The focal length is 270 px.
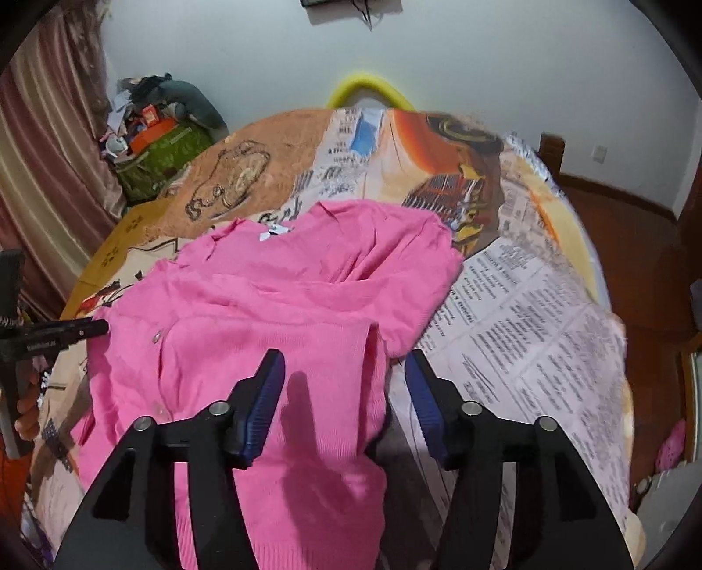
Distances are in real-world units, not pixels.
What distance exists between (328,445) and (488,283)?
152mm

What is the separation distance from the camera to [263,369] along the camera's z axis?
0.314 feet

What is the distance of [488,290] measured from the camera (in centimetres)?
17.3

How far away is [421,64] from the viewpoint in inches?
33.09

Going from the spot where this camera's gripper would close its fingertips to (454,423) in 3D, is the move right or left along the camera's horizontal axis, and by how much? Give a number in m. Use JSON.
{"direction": "right", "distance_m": 0.032}

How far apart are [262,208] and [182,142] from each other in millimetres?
1324

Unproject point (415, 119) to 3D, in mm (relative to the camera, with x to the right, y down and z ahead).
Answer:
(144, -336, 437)

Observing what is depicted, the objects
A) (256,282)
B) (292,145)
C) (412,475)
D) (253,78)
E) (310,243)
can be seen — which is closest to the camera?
(412,475)

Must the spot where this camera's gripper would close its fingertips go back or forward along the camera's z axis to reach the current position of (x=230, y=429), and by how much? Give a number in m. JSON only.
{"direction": "back", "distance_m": 0.062}

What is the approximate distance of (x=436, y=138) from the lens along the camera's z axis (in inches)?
15.73

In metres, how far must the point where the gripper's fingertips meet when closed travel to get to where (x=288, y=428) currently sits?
0.04

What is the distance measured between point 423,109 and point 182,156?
129.6 cm

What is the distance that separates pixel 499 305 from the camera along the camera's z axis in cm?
16.3

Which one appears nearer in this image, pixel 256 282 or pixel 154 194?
pixel 256 282

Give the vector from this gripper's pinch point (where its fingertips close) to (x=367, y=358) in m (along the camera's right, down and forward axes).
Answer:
(0.013, -0.001, 0.010)

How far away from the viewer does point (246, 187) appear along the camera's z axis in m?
0.45

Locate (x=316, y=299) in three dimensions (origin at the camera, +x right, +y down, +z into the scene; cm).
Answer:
(-1.7, 0.6, 19.2)

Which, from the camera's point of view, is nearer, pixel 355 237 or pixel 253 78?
pixel 355 237

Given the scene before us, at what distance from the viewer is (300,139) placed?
1.654 feet

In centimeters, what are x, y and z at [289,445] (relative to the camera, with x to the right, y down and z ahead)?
(-2.6, 7.7, 11.8)

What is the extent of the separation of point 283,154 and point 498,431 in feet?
1.74

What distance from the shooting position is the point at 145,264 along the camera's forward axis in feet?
1.45

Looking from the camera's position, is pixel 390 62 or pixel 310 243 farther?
pixel 390 62

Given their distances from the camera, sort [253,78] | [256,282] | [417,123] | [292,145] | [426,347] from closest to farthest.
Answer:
[426,347] → [256,282] → [417,123] → [292,145] → [253,78]

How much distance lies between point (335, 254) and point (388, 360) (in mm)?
96

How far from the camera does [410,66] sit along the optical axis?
34.11 inches

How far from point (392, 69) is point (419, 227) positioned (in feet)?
3.88
